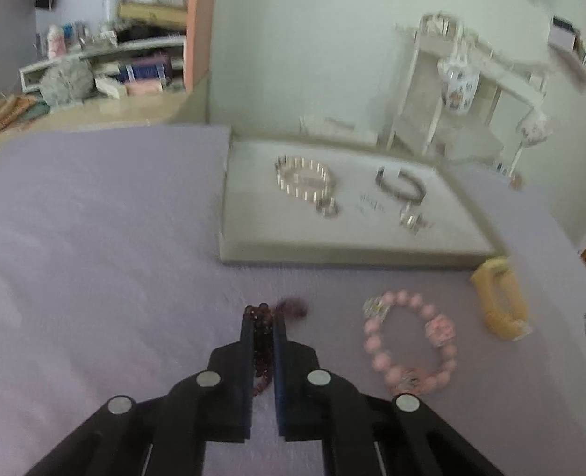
Q1. Distance of the grey jewelry tray at <264, 246> from the lens?
A1. ~7.7 inches

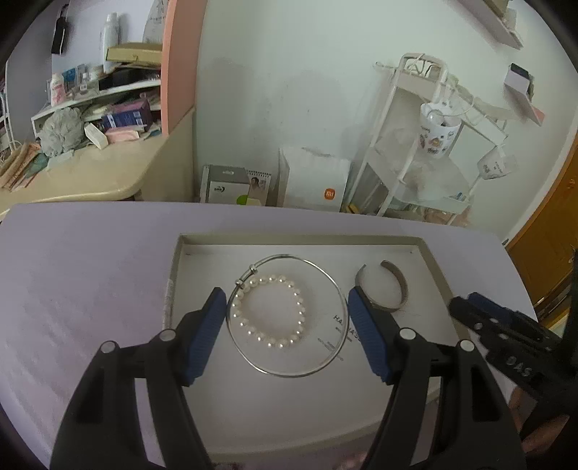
Q2. Distance of the spot at <444, 149> from the lens?
A2. ~14.7 inches

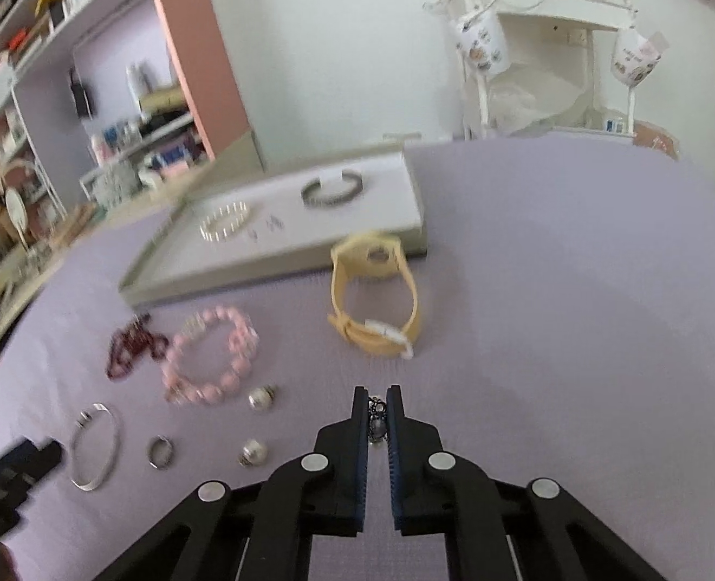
Q3. Distance of the yellow watch at <378, 297> from the lens?
A3. ~8.7 inches

